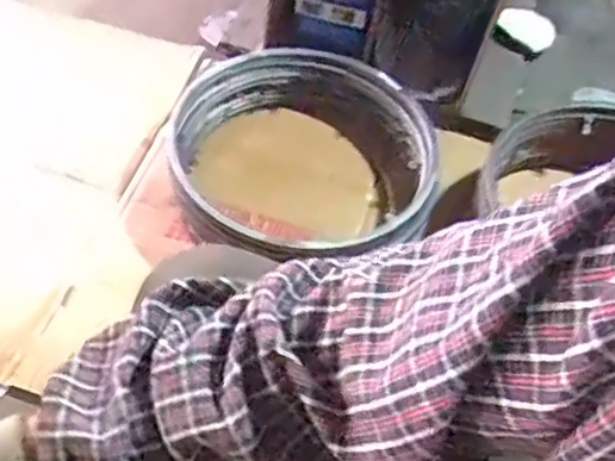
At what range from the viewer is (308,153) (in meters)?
1.307

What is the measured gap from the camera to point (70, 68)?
4.380 ft

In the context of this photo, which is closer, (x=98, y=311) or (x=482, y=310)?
(x=482, y=310)

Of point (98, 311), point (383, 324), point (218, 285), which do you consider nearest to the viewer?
point (383, 324)

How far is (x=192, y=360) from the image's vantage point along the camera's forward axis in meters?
0.365

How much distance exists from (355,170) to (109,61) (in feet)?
1.736

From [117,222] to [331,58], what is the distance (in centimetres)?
45.7

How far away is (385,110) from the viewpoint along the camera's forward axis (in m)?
1.202

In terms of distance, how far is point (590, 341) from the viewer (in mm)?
230

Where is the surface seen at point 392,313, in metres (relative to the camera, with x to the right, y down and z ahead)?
(0.040, 0.040, 0.335)

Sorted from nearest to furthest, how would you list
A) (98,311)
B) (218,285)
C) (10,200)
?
1. (218,285)
2. (98,311)
3. (10,200)

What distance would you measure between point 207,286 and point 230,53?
3.179 ft

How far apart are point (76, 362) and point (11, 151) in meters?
0.958

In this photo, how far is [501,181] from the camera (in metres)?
1.204

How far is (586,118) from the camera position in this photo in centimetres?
113.7

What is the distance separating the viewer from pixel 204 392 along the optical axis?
36.0 centimetres

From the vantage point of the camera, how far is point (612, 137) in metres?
1.191

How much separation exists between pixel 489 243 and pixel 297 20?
1154 millimetres

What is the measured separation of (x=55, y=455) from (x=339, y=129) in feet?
3.210

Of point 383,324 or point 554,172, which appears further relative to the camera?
point 554,172

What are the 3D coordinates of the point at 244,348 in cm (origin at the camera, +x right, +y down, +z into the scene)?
(-3.2, 6.1, 35.9)

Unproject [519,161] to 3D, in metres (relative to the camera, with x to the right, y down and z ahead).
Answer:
(0.351, -0.115, 1.183)

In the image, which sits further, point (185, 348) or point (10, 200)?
point (10, 200)
